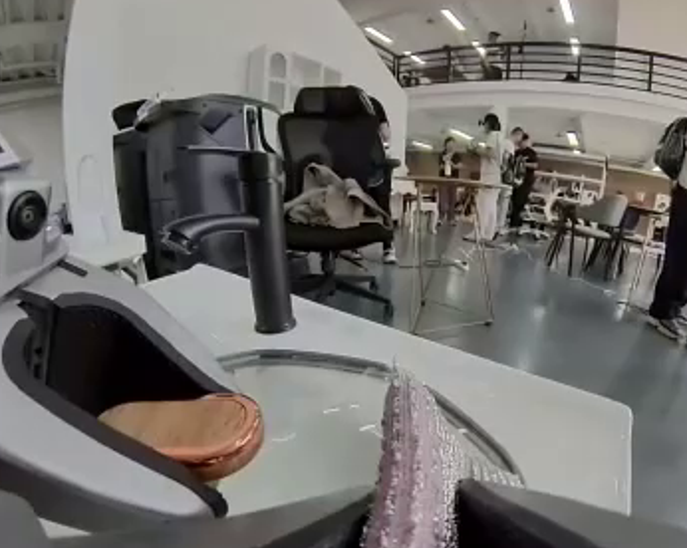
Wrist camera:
Guess how far the spot at pixel <370, 360> is from the lens. (in millimeters) 239 mm.
Of the spot at pixel <636, 427> and the spot at pixel <183, 338>, is the latter farther from the camera? Nope.
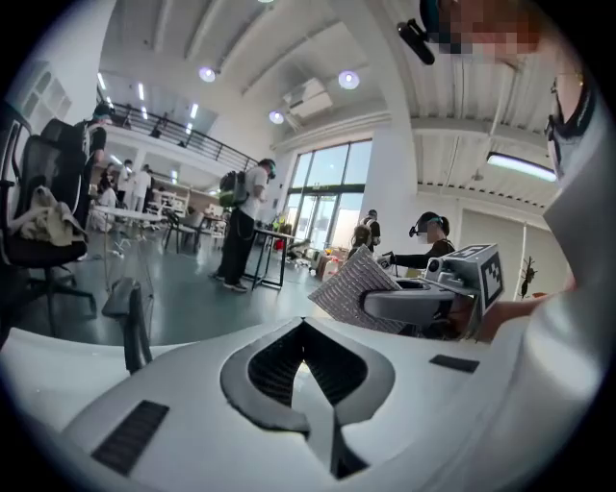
Guess how far the spot at pixel <252, 182> is from the lens. (in millimeters) 1487 mm.
Of the spot at pixel <279, 179> and the spot at pixel <397, 250>, is the latter farther from the camera? Nope.
